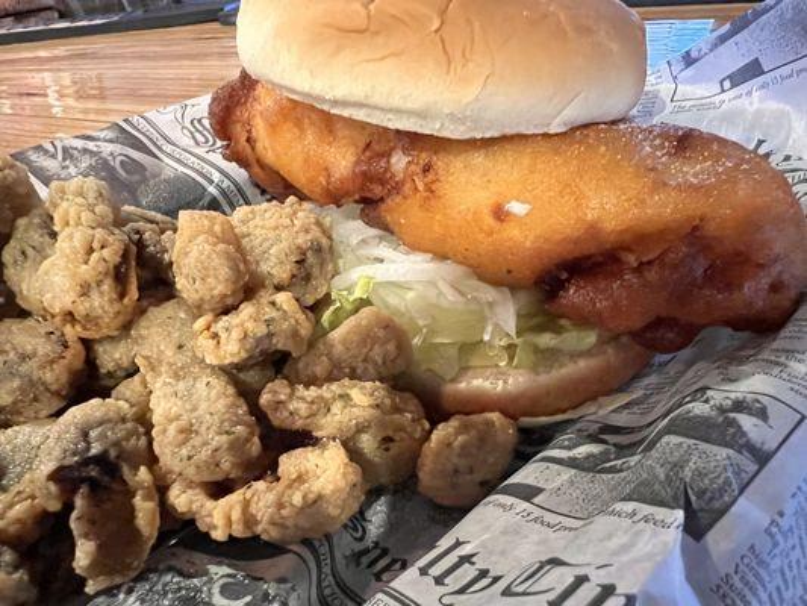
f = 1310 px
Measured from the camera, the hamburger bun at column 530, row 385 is 14 inches away.
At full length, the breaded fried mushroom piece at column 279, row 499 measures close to 2 inches.
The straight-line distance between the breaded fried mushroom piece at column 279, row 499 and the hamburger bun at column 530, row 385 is 3 inches.
